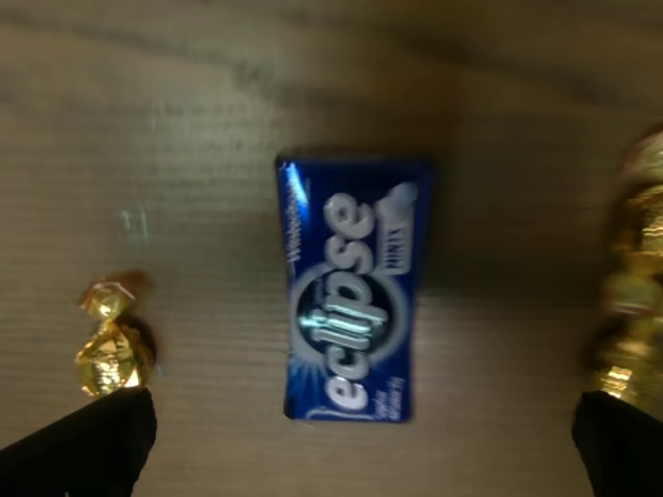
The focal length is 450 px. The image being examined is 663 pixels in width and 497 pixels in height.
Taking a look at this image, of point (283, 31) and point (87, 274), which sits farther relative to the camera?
point (87, 274)

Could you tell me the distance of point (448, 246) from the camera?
134mm

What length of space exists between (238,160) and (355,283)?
0.170 feet

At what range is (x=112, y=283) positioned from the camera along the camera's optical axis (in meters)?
0.144

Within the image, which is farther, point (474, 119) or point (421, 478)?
point (421, 478)

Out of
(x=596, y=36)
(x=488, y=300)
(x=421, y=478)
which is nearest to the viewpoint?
(x=596, y=36)

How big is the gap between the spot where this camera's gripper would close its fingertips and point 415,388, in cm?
5.6

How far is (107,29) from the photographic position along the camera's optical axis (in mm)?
127

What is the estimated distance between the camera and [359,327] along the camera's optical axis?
114 millimetres

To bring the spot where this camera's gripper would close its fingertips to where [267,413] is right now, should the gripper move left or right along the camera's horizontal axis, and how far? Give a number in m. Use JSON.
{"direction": "left", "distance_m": 0.030}

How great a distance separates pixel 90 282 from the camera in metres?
0.149

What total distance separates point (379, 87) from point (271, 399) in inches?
4.16

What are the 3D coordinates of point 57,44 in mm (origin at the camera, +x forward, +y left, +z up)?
(129, 74, 55)

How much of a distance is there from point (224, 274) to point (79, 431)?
0.070m

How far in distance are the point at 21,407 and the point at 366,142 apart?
15.0 centimetres

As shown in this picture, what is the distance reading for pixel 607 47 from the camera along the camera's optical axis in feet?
0.376

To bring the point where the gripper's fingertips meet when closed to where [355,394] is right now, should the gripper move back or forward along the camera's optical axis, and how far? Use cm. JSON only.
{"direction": "forward", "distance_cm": 2.1}

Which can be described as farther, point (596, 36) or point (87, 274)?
point (87, 274)

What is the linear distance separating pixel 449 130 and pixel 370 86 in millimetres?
25

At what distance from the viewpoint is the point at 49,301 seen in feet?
0.500

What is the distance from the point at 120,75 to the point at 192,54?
21 mm

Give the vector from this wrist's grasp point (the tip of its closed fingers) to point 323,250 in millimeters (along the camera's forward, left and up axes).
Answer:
(11, 10, 31)

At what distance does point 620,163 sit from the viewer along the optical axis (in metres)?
0.122

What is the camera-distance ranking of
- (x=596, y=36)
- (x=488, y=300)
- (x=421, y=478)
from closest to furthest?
1. (x=596, y=36)
2. (x=488, y=300)
3. (x=421, y=478)

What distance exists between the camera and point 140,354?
144mm

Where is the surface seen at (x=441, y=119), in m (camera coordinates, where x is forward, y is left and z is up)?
(0.124, -0.031, 0.036)

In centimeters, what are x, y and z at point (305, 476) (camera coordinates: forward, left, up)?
(16.3, 0.9, -8.2)
